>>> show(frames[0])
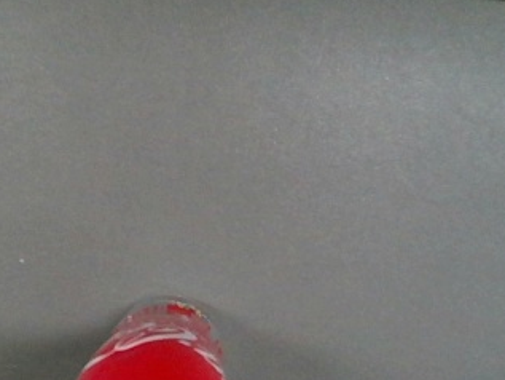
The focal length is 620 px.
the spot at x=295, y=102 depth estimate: 12.0 inches
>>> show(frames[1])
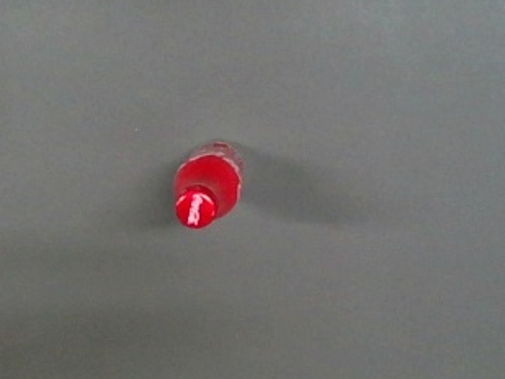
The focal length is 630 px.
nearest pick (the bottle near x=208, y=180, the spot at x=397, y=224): The bottle near x=208, y=180
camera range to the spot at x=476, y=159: 23.3 inches
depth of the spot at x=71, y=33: 22.7 inches
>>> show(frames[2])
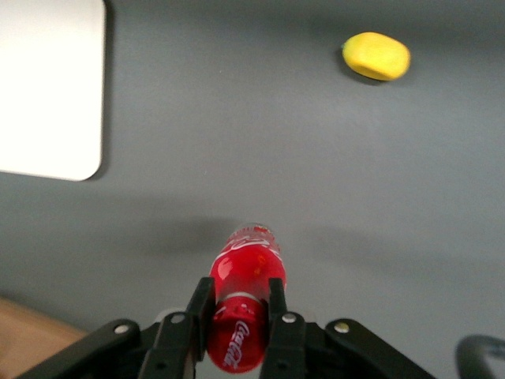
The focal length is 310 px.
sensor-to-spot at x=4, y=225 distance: 18.4 inches
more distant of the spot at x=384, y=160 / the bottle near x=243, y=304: The spot at x=384, y=160
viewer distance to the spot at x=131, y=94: 16.8 inches
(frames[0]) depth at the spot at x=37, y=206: 11.5 inches
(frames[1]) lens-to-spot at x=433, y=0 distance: 22.2 inches
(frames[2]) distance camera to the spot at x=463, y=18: 15.9 inches
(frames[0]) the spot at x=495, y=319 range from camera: 12.3 inches
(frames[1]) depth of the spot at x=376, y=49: 22.6 inches
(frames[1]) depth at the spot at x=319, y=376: 25.1 inches
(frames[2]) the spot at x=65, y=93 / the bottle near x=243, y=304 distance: 17.2 inches
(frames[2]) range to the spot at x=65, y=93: 16.8 inches
